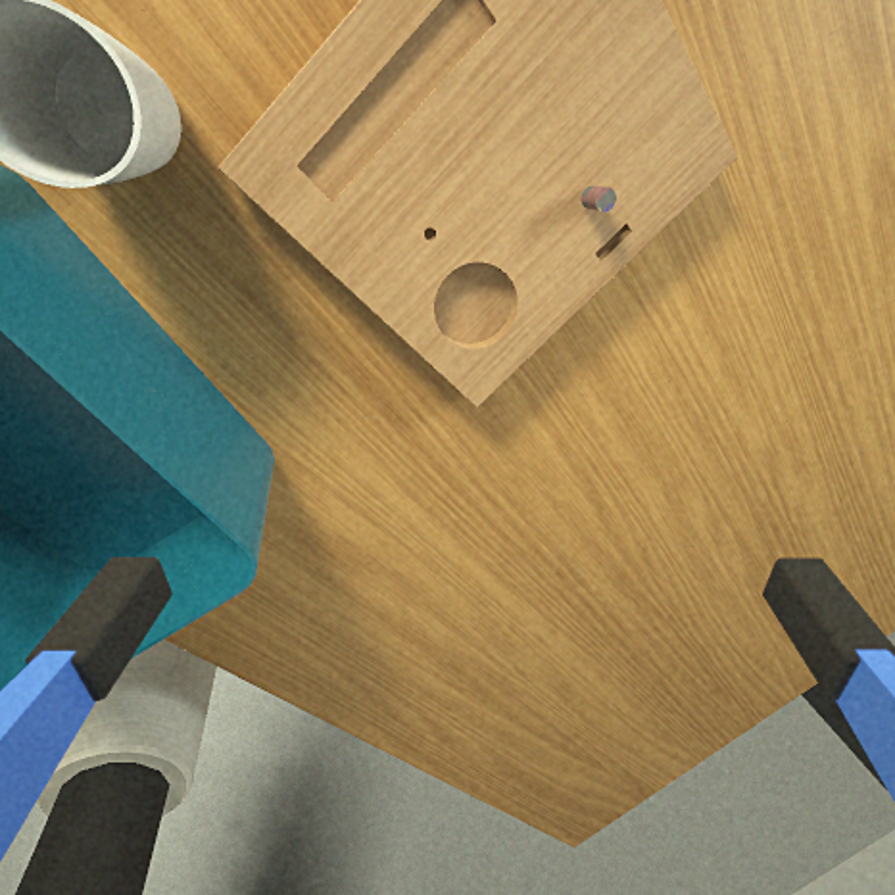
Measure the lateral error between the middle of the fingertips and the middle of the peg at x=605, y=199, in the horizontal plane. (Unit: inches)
4.5
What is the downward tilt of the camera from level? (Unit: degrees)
59
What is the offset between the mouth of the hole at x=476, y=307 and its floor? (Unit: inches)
0.3
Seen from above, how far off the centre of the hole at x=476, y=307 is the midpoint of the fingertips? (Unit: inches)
1.9
